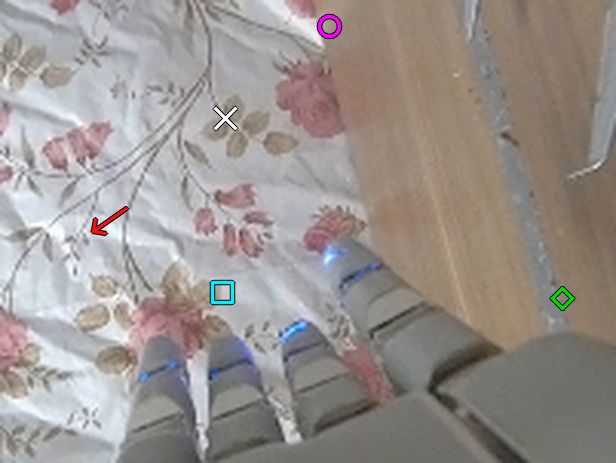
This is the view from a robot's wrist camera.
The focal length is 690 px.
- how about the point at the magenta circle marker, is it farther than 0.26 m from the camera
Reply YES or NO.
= YES
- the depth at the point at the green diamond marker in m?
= 0.258
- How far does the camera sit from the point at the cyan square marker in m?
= 0.502
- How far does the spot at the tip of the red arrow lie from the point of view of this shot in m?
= 0.501
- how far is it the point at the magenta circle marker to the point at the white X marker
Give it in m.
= 0.099
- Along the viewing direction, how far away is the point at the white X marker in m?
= 0.536
